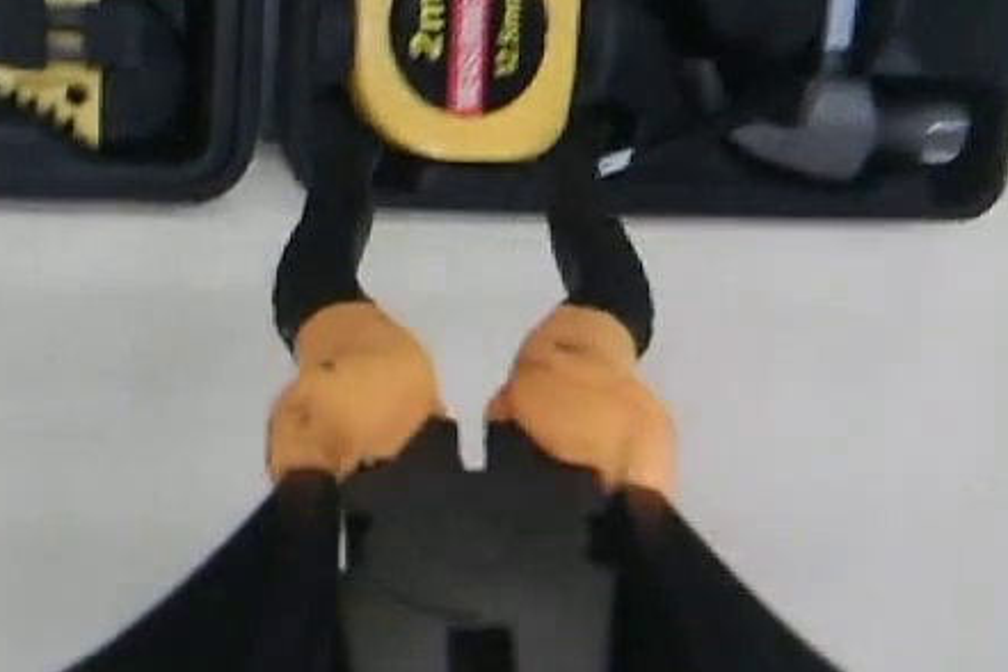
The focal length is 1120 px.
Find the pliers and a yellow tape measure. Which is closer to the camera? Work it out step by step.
Pliers: pixel (360, 378), depth ≈ 12.2 cm
Yellow tape measure: pixel (469, 33), depth ≈ 26.8 cm
Comparison: 12.2 < 26.8
Closer to the camera: pliers
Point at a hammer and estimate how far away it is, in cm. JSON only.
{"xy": [846, 99], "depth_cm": 30.6}
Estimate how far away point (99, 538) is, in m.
0.293
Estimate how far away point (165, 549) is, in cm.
30.0
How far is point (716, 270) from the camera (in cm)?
35.1
